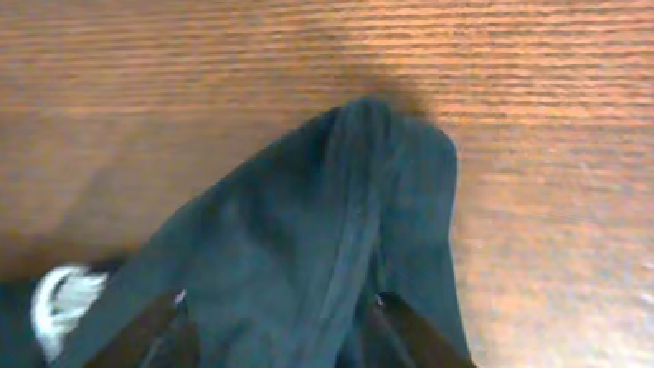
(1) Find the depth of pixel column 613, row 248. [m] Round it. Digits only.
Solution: 0.15
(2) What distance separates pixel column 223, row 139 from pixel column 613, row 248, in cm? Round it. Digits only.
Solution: 11
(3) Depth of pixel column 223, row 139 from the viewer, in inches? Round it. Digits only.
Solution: 6
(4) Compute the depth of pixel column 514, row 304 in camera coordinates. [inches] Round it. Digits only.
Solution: 6
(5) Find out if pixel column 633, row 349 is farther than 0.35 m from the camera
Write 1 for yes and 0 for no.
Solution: 0
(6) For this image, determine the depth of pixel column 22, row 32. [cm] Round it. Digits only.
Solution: 17
